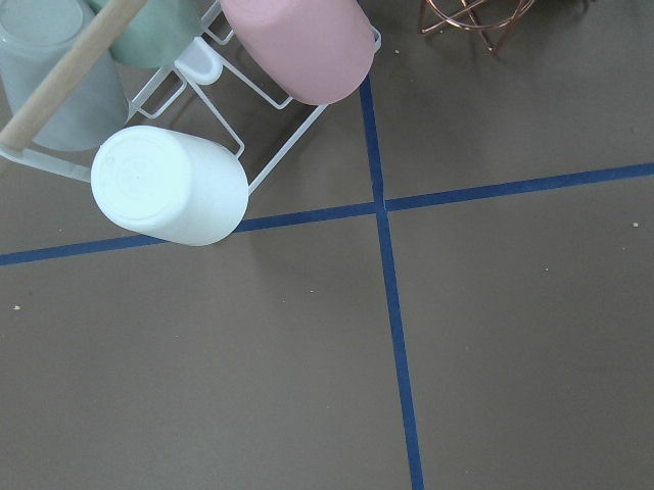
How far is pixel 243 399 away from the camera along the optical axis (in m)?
0.413

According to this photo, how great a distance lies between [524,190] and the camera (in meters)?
0.386

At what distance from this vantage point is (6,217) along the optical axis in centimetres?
44.0

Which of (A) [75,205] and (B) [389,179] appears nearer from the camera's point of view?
(B) [389,179]

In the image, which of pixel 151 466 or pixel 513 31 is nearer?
pixel 513 31

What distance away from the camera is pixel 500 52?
388mm

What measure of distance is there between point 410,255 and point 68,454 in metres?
0.358

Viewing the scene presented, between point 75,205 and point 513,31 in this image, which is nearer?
point 513,31

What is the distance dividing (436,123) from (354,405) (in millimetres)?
247

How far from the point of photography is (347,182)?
15.87 inches

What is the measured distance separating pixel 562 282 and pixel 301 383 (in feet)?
0.755

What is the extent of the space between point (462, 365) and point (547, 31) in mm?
281

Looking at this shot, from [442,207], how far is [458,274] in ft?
0.185

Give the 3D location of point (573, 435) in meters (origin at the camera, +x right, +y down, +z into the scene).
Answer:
(0.198, 0.151, 0.382)

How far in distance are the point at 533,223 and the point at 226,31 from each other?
1.010 ft

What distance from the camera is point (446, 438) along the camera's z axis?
39.3 cm

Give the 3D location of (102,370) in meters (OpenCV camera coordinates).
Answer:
(-0.203, 0.111, 0.429)

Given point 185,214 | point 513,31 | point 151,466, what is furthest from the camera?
point 151,466

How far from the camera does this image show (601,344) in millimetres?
379

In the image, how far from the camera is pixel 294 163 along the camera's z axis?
0.408 metres

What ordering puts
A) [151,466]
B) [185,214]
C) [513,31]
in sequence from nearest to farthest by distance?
[185,214] < [513,31] < [151,466]

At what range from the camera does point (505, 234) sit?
0.388 meters

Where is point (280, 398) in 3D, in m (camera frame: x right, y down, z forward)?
(-0.040, 0.130, 0.410)
